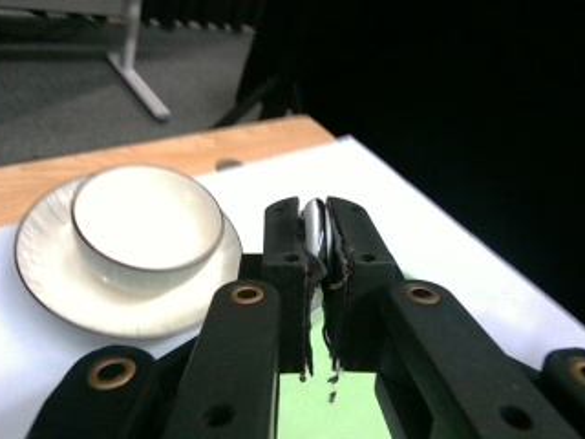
> Find the depth of pixel <15, 123>. (Unit: feet)
4.3 feet
> Please verify whether the lens is less than 6.6 feet from pixel <430, 105>.
Yes
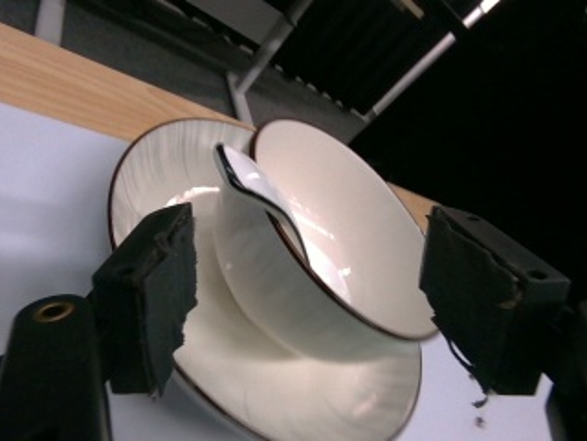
> Find the depth of pixel <156, 46>. (Unit: feet)
5.2 feet
> Please verify whether the lens is less than 2 feet from pixel <431, 381>.
Yes
